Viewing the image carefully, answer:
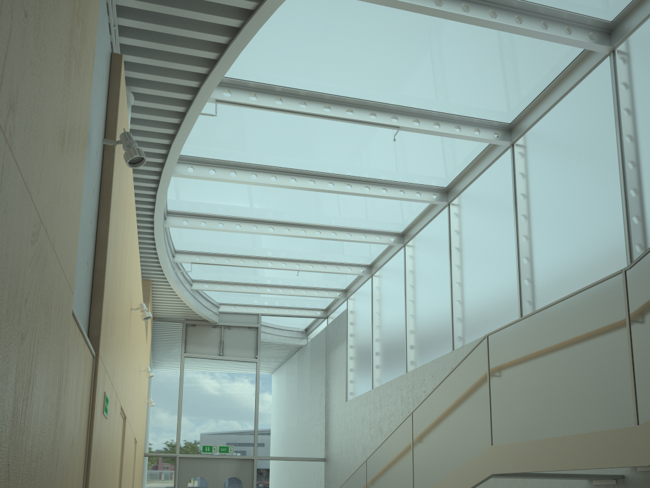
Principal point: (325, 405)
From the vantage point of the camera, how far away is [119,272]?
4207mm

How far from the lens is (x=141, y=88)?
5.53 metres

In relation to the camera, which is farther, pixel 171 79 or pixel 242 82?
pixel 242 82

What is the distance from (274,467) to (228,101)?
962 centimetres

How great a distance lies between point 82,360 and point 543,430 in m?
3.21

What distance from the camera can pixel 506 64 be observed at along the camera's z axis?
6.14 m

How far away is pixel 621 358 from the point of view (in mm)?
3426

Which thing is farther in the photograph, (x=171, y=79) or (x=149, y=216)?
(x=149, y=216)

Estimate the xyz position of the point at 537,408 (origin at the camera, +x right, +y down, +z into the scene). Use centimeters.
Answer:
(164, 3, 416)

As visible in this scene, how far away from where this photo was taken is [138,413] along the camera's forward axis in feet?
28.7

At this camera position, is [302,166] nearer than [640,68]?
No

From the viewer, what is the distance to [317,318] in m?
15.3

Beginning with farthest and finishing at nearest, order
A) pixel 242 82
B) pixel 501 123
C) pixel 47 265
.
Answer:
pixel 501 123, pixel 242 82, pixel 47 265

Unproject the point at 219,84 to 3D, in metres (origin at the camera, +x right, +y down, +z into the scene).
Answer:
(-1.21, -3.67, 6.18)

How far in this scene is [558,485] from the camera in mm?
6073

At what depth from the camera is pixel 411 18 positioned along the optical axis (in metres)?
5.43

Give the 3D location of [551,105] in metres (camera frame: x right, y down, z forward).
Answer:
(2.76, -3.65, 6.57)

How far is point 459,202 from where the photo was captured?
862cm

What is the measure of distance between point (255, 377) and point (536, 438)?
11.0 m

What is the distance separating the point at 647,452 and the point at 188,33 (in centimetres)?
507

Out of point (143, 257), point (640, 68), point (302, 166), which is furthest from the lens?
point (143, 257)

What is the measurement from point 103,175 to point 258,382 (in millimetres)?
11096

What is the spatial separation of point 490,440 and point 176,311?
34.6 ft
